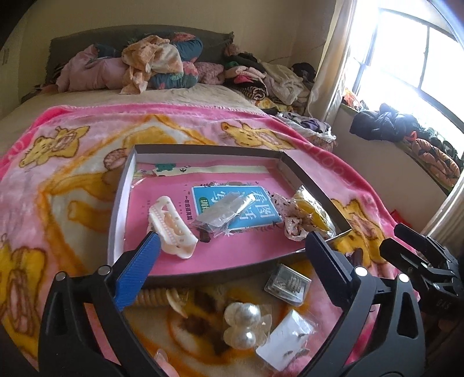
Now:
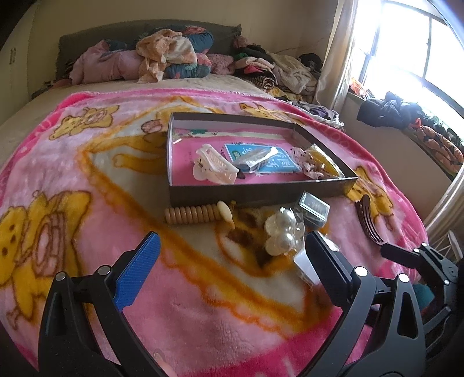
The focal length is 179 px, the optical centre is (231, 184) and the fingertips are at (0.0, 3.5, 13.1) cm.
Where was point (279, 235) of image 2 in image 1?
[238, 333]
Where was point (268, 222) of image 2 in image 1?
[228, 314]
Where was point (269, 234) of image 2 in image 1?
[229, 324]
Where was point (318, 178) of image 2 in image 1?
[301, 244]
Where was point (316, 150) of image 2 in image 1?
[303, 199]
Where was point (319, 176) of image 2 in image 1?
[302, 237]
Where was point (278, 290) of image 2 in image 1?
out of view
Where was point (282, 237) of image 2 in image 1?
[240, 336]
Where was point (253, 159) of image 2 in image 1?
[220, 217]
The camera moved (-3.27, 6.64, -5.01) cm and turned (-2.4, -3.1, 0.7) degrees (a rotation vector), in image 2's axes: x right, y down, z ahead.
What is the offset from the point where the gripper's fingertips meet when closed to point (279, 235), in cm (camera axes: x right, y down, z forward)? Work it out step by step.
In image 1: (238, 333)
Lens distortion: too large to triangulate
Depth ≈ 15.9 cm
Right of the camera ≈ 4.5 cm
Down from the camera ≈ 4.7 cm
From the fingertips = (right, down, depth) - fingertips = (4.5, 4.7, 15.9) - (0.0, 3.5, 13.1) = (4.5, 1.2, 2.8) cm
Would the fingertips close on that exact spot? no
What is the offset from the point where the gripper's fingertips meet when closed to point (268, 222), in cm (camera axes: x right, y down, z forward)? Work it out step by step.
In image 1: (228, 314)
Lens distortion: too large to triangulate
Depth ≈ 17.6 cm
Right of the camera ≈ 3.8 cm
Down from the camera ≈ 3.8 cm
From the fingertips = (right, down, depth) - fingertips = (3.8, 3.8, 17.6) - (0.0, 3.5, 13.1) = (3.8, 0.3, 4.5) cm
Would the fingertips close on that exact spot? no
